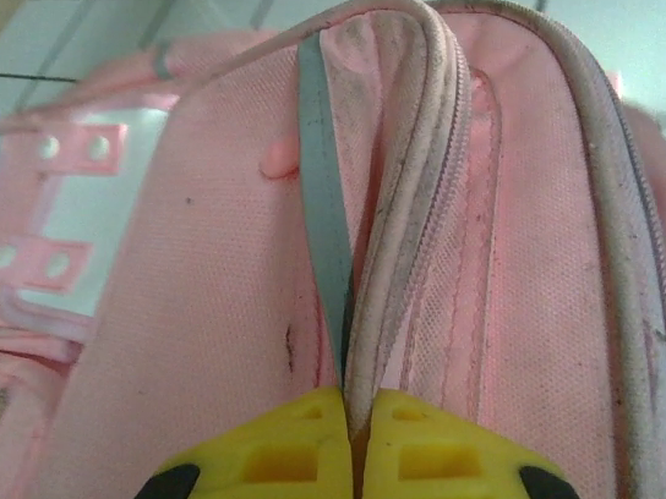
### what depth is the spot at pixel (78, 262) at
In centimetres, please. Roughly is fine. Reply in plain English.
The range from the camera to the spot at pixel (78, 262) is 22 cm.

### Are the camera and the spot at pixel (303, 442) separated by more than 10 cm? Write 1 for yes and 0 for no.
0

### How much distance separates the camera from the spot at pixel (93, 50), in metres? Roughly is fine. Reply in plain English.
From the lens, the spot at pixel (93, 50) is about 0.41 m away.

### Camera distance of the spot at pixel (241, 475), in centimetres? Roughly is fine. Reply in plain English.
The estimated depth of the spot at pixel (241, 475) from the camera is 6 cm.

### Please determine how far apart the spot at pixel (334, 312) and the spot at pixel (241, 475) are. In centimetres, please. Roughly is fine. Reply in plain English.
A string stretched from the spot at pixel (334, 312) to the spot at pixel (241, 475) would measure 4 cm.

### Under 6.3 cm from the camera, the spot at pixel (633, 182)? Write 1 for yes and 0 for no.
0

